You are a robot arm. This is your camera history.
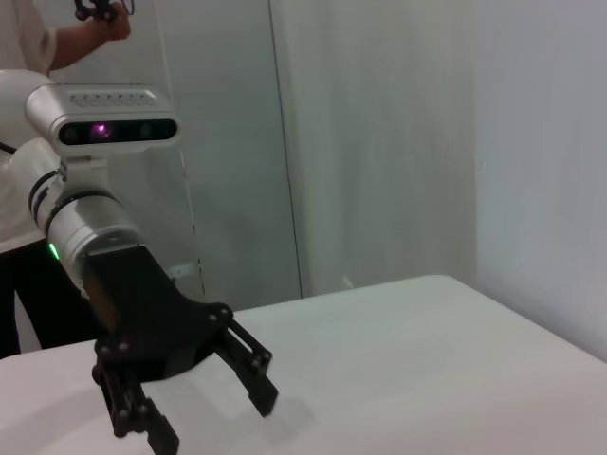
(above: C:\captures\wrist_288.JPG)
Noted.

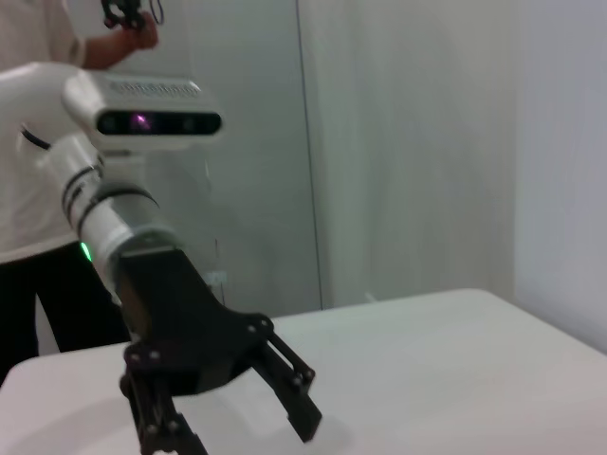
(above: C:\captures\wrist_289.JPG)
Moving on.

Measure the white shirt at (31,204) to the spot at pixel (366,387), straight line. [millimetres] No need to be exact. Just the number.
784
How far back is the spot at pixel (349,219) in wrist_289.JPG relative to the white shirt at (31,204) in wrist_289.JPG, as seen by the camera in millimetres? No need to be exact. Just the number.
385
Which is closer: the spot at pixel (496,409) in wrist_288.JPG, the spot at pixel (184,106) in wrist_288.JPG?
spot at pixel (496,409) in wrist_288.JPG
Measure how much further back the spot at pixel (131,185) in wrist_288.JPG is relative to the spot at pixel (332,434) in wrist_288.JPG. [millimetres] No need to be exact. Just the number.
1175
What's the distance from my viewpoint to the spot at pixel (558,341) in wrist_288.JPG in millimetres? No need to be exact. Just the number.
626
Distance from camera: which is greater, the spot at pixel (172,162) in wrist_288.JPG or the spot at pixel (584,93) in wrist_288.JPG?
spot at pixel (172,162) in wrist_288.JPG
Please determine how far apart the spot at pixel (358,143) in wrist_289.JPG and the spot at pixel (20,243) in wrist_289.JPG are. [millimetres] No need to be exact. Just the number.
723
